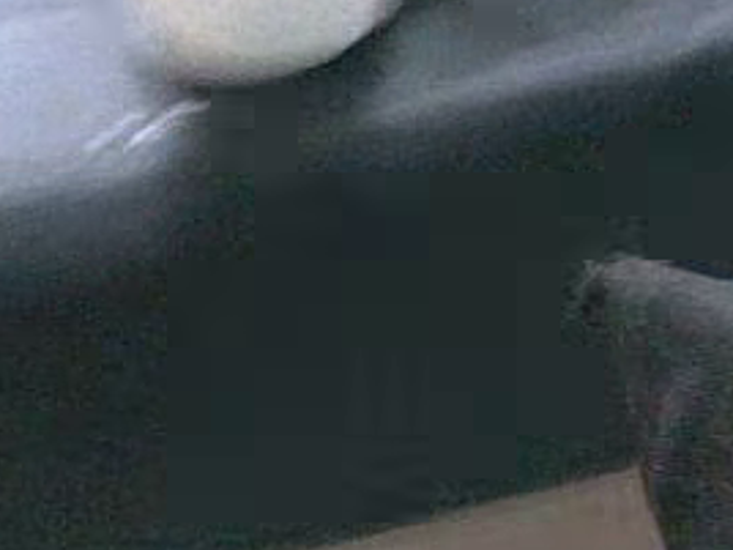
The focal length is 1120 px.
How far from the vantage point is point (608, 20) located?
0.221m

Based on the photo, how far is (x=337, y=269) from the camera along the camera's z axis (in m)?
0.210

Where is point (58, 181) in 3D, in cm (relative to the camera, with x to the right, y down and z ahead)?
(-5.6, -1.7, 19.4)

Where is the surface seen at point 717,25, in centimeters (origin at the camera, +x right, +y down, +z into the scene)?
(6.5, -4.7, 21.9)

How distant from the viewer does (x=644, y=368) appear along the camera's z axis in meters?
0.102

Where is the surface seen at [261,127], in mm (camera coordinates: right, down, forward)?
(-20, -27, 203)

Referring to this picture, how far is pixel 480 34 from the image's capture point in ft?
0.718

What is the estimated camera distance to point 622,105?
0.212m

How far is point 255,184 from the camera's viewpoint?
0.198m

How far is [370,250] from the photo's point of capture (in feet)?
0.690

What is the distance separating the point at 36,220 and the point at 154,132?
2.8 centimetres

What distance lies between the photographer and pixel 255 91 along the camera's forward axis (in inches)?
8.27

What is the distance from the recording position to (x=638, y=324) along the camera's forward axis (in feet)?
0.336
